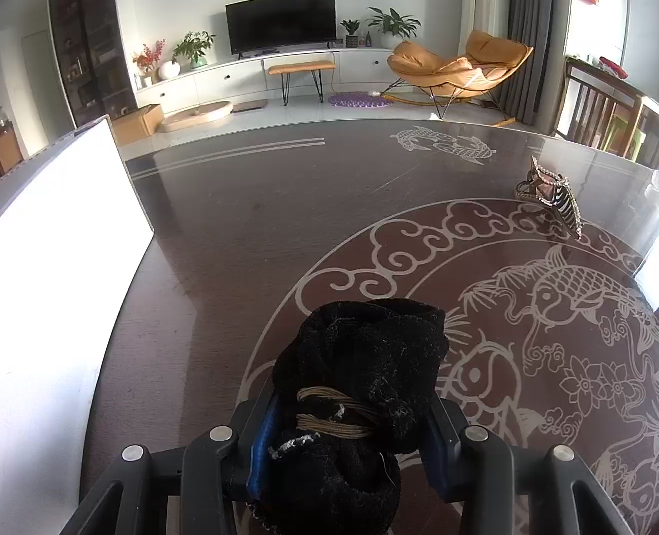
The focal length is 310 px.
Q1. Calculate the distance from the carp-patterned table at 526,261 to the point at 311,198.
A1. Close to 5.5 in.

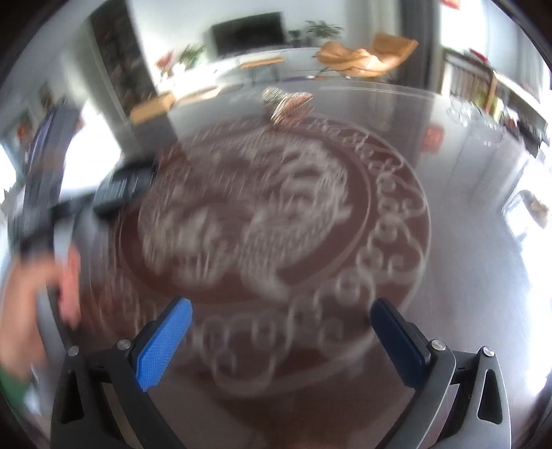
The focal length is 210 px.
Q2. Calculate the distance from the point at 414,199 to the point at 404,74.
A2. Close to 104.3 in.

